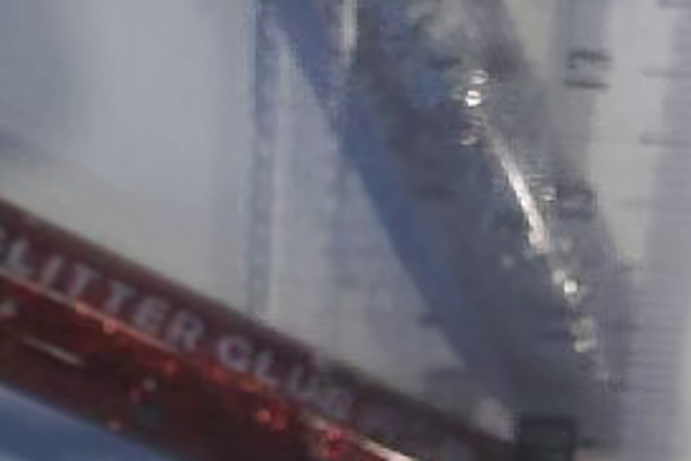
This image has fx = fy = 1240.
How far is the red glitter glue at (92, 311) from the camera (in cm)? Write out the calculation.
Real span ~ 1.4 cm
Endpoints: (49, 404), (119, 256)
Span in the image = sqrt((119 - 49)**2 + (404 - 256)**2) = 164 px
Distance from the camera = focal length * real span / span in the image = 1240 * 1.4 / 164 = 10.6 cm
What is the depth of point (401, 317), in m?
0.105
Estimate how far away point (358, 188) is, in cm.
10.2
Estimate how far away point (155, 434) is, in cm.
10.5
